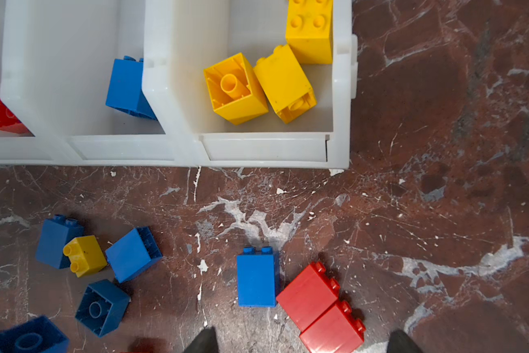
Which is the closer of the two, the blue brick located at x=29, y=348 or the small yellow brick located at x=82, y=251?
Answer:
The blue brick.
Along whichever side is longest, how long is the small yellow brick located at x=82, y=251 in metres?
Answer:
About 0.035 m.
